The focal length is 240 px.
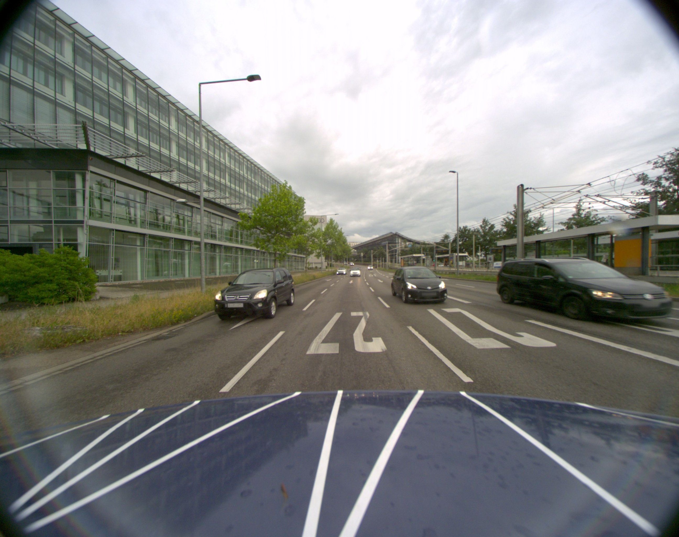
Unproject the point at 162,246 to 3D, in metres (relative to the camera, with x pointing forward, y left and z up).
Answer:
(22.60, 16.87, 2.34)

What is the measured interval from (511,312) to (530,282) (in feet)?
3.67

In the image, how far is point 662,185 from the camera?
27738 mm

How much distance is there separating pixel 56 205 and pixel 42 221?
1.28 m

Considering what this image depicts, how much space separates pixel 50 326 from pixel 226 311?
3.74 meters

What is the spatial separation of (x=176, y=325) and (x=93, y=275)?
334 inches

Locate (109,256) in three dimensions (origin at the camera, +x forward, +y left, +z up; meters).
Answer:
(17.28, 16.76, 1.03)

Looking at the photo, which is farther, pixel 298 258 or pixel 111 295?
pixel 298 258

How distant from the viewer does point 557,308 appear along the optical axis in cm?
664

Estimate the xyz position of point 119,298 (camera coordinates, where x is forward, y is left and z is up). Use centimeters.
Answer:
(1304, 1211, -150)

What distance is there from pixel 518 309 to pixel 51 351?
12.8 m

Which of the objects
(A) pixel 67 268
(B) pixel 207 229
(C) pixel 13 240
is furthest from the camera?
(B) pixel 207 229

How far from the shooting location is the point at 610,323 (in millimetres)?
6187

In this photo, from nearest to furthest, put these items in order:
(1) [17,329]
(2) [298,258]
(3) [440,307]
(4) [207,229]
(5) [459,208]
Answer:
1. (1) [17,329]
2. (3) [440,307]
3. (5) [459,208]
4. (4) [207,229]
5. (2) [298,258]

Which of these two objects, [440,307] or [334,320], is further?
[440,307]

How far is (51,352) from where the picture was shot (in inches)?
195

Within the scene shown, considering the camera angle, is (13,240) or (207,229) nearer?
(13,240)

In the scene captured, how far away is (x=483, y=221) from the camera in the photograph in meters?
62.5

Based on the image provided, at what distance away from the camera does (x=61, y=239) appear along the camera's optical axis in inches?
626

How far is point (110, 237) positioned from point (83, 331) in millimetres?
18815

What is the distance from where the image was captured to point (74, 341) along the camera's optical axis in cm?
535

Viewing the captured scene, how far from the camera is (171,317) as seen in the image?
716cm

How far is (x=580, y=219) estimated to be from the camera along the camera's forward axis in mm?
36761
